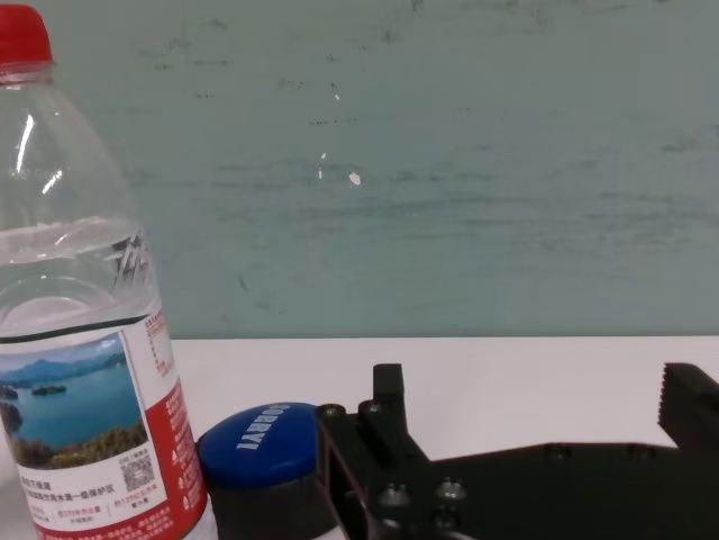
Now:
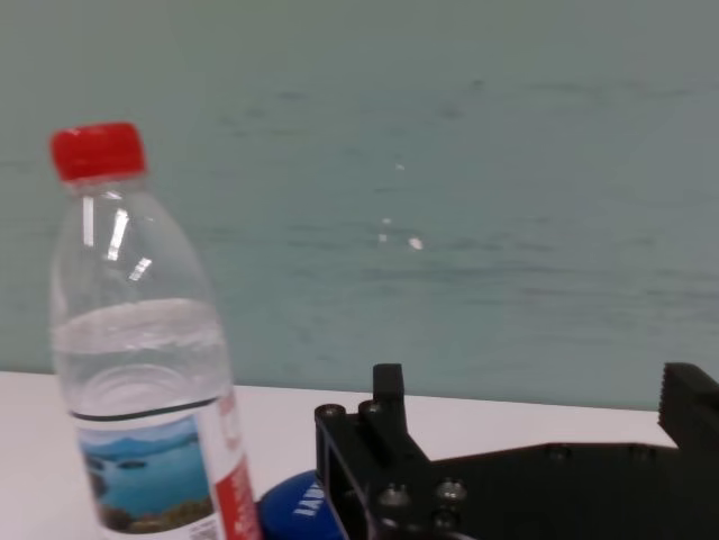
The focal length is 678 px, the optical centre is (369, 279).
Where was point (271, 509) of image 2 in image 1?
[212, 446]
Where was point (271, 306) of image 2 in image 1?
[204, 252]
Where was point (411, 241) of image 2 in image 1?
[349, 176]
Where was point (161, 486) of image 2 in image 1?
[84, 413]
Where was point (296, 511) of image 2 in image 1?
[238, 446]
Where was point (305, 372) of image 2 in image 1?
[242, 321]
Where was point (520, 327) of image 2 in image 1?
[463, 263]
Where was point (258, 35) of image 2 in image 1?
out of view
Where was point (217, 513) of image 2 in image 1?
[150, 441]
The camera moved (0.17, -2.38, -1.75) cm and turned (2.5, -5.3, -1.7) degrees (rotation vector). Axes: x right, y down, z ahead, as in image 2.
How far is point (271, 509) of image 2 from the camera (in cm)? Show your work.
Match in image 1: (212, 446)
Lens distortion: small
With the camera's turn undone = (212, 446) rotated by (-2.5, 5.3, 1.7) degrees = (270, 471)
Parallax in y = 471 - 509 = -38 px
Pixels from centre = 471 - 279 = 192 px
Depth = (focal length · move down - pixels from centre · move ahead) / parallax = (678 · (-2.38) - 192 · (-1.75)) / (-38) = (-1613.64 - (-336)) / (-38) = -1277.64 / (-38) = 33.6 cm
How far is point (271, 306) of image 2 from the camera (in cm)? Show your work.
Match in image 1: (204, 252)
Lens distortion: small
With the camera's turn undone = (204, 252) rotated by (-2.5, 5.3, 1.7) degrees = (270, 278)
Parallax in y = 278 - 306 = -28 px
Pixels from centre = 278 - 279 = -1 px
Depth = (focal length · move down - pixels from centre · move ahead) / parallax = (678 · (-2.38) - (-1) · (-1.75)) / (-28) = (-1613.64 - 1.75) / (-28) = -1615.39 / (-28) = 57.7 cm
